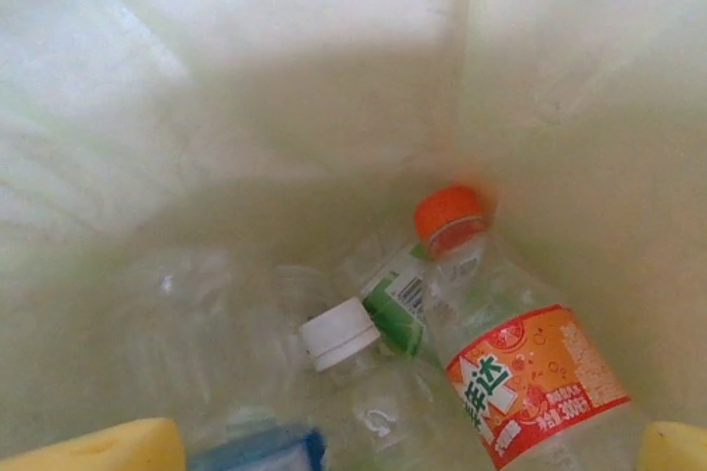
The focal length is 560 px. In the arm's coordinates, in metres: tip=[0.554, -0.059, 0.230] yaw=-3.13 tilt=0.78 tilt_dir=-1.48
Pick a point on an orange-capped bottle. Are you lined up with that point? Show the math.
Orange-capped bottle: at (523, 376)
Where the gripper would land if lowered straight down: (431, 435)
Offset right in the picture ≈ 0.033 m
Offset up in the picture ≈ 0.020 m
Picture right, in the arm's axes = (cos(yaw), sin(yaw)) = (cos(-3.13), sin(-3.13)) = (-1.000, -0.012)
Picture up, in the arm's axes = (-sin(yaw), cos(yaw)) = (0.012, -1.000)
Move = offset right × picture right + offset up × picture up = 0.033 × (-1.000, -0.012) + 0.020 × (0.012, -1.000) = (-0.033, -0.020) m
Target = tip + move = (0.554, -0.059) + (-0.033, -0.020) = (0.521, -0.079) m
Distance to move = √((-0.033)² + (-0.020)²) = 0.039 m
Lined up (within 0.02 m)? 0.039 ≥ 0.02, so no
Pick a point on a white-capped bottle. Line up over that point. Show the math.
White-capped bottle: at (369, 348)
Where the gripper would land if lowered straight down: (431, 435)
Offset right in the picture ≈ -0.026 m
Offset up in the picture ≈ 0.035 m
Picture right, in the arm's axes = (cos(yaw), sin(yaw)) = (cos(-3.13), sin(-3.13)) = (-1.000, -0.012)
Picture up, in the arm's axes = (-sin(yaw), cos(yaw)) = (0.012, -1.000)
Move = offset right × picture right + offset up × picture up = -0.026 × (-1.000, -0.012) + 0.035 × (0.012, -1.000) = (0.026, -0.035) m
Target = tip + move = (0.554, -0.059) + (0.026, -0.035) = (0.580, -0.094) m
Distance to move = √(0.026² + (-0.035)²) = 0.044 m
Lined up before moving (within 0.02 m)? 0.044 ≥ 0.02, so no
